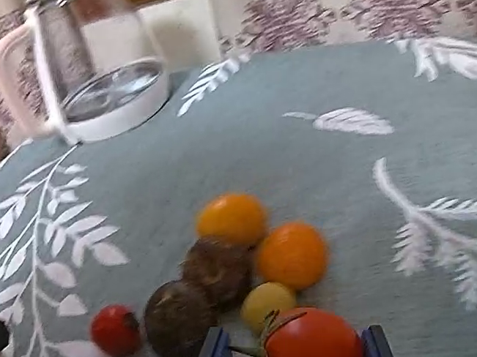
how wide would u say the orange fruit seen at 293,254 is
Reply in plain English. The orange fruit seen at 293,254 is roughly 3.7 cm across.
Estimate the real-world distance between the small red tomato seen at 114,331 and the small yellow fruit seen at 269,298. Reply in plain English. The small red tomato seen at 114,331 and the small yellow fruit seen at 269,298 sit about 8.8 cm from each other.
